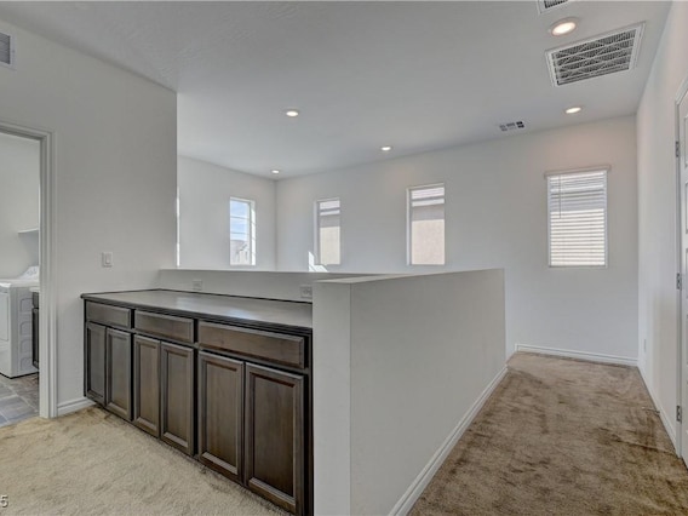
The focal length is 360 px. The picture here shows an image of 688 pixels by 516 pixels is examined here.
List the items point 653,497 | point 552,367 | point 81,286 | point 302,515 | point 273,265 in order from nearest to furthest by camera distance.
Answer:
point 302,515 → point 653,497 → point 81,286 → point 552,367 → point 273,265

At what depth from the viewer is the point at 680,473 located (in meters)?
2.08

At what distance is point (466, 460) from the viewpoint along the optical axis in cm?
219

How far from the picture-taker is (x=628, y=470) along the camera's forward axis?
2125mm

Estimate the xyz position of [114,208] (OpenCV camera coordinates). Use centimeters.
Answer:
(-196, -42, 300)

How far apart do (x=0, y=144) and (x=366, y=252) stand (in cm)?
522

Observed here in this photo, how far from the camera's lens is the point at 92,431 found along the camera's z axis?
240 centimetres

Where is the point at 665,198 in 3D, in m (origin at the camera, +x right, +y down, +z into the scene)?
(2.29, -0.43, 2.71)

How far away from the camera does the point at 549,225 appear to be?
4721 mm

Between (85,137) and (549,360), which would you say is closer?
(85,137)

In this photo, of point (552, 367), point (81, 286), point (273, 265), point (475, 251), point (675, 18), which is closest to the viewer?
point (675, 18)

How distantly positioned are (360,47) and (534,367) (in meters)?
3.73

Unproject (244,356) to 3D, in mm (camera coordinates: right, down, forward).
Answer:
(-490, 482, 1748)

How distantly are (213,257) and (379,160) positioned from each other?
3.21 metres

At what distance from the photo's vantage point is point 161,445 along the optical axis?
224cm

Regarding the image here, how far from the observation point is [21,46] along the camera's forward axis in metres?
2.46

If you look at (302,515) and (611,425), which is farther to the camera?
(611,425)

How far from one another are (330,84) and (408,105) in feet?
3.18

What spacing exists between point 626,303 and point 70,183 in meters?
5.69

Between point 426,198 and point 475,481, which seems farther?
point 426,198

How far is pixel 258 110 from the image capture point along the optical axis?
13.0 feet

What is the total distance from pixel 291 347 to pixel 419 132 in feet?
13.0

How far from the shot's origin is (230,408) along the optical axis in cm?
180
